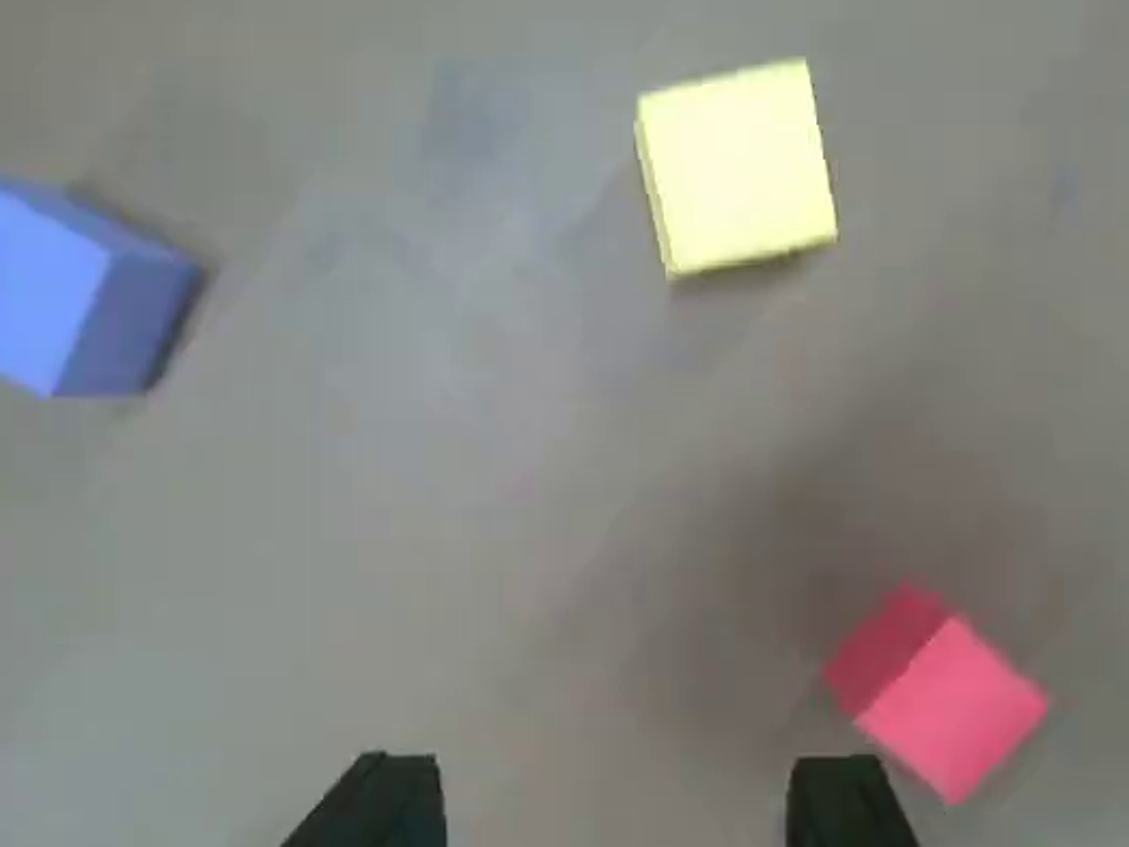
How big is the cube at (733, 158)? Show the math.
True size ~ 6.4 cm
Opposite edges: (716, 77), (754, 259)
Size in the image = sqrt((754 - 716)**2 + (259 - 77)**2) = 186 px
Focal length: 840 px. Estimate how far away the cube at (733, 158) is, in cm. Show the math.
Distance = focal length * true size / size in the image = 840 * 6.4 / 186 = 28.9 cm
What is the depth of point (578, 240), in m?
0.35
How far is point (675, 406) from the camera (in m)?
0.37
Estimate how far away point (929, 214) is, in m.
0.36
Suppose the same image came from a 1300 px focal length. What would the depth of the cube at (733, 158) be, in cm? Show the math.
Distance = focal length * true size / size in the image = 1300 * 6.4 / 186 = 44.7 cm
